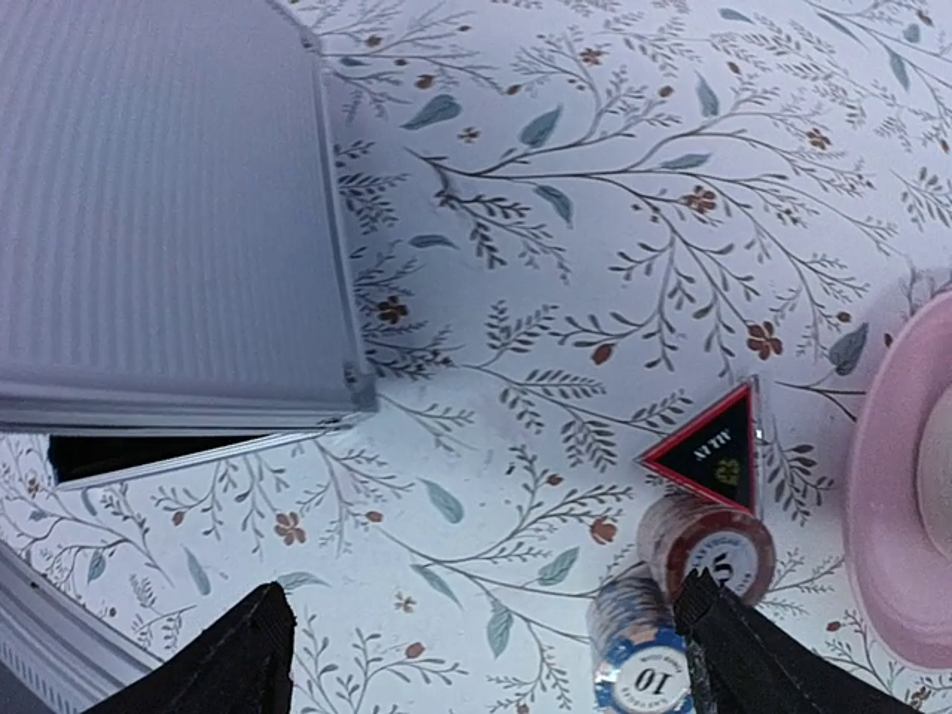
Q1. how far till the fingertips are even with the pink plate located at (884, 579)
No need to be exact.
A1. about 5 cm

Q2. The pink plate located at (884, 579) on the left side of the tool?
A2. no

